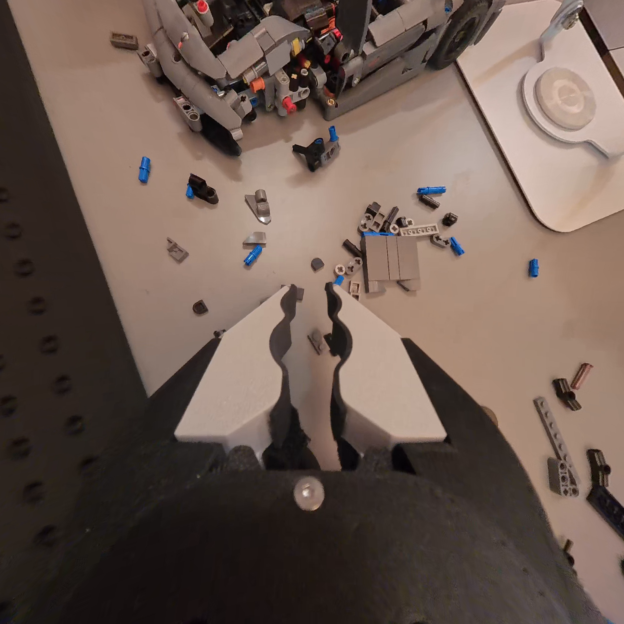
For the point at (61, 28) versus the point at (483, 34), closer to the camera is the point at (61, 28).
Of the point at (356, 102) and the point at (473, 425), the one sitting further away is the point at (356, 102).
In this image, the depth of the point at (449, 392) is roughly 2.9 inches.
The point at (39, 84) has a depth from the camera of 6.8 inches.
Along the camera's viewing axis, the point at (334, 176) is 7.9 inches out.
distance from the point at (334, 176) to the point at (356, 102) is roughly 2.5 inches
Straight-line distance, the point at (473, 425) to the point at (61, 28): 13.1 inches.
